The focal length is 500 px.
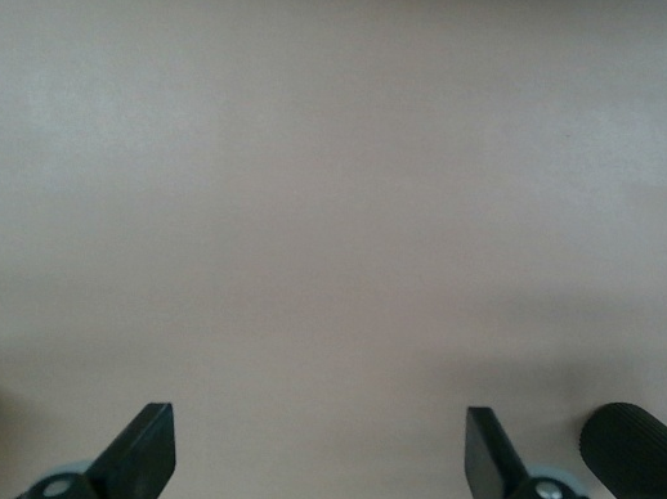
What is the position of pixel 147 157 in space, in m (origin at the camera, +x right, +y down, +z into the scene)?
(-0.199, -0.099, 0.541)

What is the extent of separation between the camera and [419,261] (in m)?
0.56

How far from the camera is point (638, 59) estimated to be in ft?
1.73

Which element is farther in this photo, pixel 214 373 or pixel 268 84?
pixel 214 373

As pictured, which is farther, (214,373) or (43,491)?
(214,373)

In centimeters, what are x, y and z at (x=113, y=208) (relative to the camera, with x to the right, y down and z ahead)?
(-23.7, -4.4, 54.8)

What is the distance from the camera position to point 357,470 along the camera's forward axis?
587 mm

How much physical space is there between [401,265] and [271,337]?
16.7cm

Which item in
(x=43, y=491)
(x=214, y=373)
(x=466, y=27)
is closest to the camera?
(x=43, y=491)

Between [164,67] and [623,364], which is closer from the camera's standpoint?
[164,67]

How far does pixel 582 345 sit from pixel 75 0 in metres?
0.67

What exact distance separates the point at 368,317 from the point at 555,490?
1.521 feet

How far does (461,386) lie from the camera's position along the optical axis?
0.57 meters

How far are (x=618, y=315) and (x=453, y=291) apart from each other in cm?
19.8

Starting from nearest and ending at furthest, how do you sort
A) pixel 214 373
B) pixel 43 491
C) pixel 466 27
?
1. pixel 43 491
2. pixel 466 27
3. pixel 214 373

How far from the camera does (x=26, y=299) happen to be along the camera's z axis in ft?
1.84

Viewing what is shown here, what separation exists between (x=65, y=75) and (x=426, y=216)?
414mm

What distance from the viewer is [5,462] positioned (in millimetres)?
584

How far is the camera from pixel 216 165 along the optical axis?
0.54 meters

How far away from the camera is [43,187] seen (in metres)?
0.55

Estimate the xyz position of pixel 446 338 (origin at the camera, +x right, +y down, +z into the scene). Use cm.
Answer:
(12.9, 10.2, 56.8)

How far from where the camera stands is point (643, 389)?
57.6 centimetres

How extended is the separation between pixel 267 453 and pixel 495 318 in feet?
1.00
